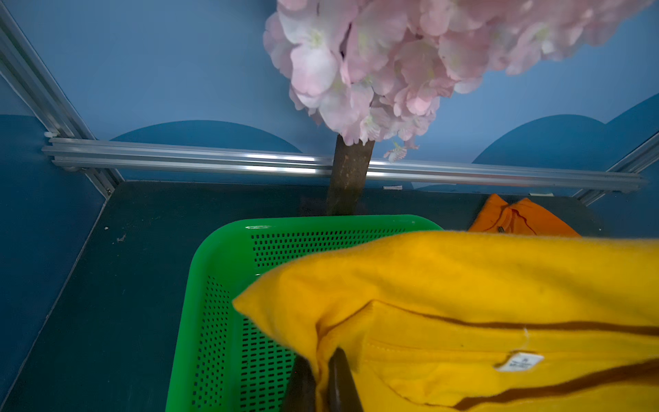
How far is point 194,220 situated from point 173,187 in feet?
0.29

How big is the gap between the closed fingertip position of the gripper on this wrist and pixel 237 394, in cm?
26.4

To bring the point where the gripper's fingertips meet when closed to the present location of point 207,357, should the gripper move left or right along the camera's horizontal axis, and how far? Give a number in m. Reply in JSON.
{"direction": "left", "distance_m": 0.129}

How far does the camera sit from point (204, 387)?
0.764ft

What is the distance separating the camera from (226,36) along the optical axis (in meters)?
0.31

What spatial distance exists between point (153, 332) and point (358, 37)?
395 mm

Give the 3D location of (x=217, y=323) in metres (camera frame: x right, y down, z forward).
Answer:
(-0.134, 0.126, 0.283)

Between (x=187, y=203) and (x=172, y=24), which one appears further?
(x=187, y=203)

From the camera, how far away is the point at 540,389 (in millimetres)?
139

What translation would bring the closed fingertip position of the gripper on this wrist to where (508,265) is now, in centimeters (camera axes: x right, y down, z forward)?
(7.8, -2.9, 0.4)

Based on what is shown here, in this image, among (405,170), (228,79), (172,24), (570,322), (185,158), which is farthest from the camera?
(405,170)

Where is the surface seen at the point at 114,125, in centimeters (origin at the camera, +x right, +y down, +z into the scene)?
(-36.4, -14.2, 39.5)

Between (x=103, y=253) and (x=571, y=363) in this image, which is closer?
(x=571, y=363)

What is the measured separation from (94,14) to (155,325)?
0.38 m

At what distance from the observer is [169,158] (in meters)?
0.40

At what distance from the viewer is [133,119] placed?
391mm

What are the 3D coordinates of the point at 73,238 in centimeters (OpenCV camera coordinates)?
(-39.8, 3.6, 36.1)

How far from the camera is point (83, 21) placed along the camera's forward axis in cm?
28.6

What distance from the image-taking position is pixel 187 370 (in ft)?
0.70

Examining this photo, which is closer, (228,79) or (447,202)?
(228,79)

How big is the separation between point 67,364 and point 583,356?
496 millimetres

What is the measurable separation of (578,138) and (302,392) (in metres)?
0.72

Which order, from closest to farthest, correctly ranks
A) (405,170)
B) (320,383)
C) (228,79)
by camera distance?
(320,383)
(228,79)
(405,170)

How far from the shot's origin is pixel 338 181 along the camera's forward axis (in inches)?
13.09

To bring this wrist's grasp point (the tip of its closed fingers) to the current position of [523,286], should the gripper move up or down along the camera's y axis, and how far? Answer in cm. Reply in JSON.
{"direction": "up", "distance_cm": 2.0}

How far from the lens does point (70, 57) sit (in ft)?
1.03

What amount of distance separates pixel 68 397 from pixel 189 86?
0.40 metres
